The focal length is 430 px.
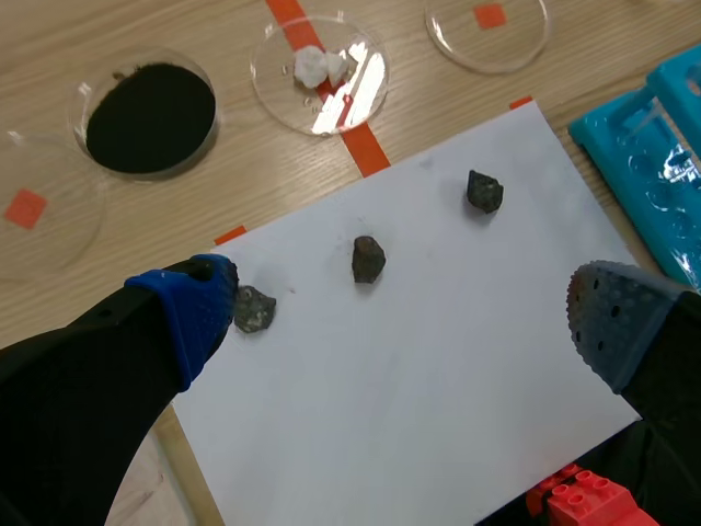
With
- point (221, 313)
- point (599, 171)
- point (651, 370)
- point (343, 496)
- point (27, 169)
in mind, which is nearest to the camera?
point (651, 370)

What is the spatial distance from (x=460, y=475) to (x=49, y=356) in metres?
0.235

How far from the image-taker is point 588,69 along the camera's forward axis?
0.306 meters

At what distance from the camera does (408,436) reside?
9.66 inches

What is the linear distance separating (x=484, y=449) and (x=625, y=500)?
71mm

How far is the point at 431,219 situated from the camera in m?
0.273

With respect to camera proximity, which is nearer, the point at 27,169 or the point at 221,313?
the point at 221,313

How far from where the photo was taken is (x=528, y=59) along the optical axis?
0.303m

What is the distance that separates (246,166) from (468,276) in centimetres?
15.5

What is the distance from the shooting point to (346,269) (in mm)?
262

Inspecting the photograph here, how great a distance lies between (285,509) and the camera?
0.232m

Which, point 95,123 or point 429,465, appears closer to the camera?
point 429,465

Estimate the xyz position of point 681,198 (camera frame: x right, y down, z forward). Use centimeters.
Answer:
(21.0, -4.6, 27.4)

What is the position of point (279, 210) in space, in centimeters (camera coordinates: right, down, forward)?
(-4.6, -3.7, 26.6)

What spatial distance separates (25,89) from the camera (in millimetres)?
268

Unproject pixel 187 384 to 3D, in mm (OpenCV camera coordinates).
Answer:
(-38, 26, 98)

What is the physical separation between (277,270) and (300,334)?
41mm

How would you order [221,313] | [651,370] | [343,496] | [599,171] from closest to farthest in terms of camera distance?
[651,370]
[221,313]
[343,496]
[599,171]

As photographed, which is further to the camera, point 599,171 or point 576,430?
point 599,171

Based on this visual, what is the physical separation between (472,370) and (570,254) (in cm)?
10.0

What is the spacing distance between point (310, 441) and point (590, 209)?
231mm

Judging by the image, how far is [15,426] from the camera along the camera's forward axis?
5.6 cm

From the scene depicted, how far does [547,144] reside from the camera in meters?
0.291
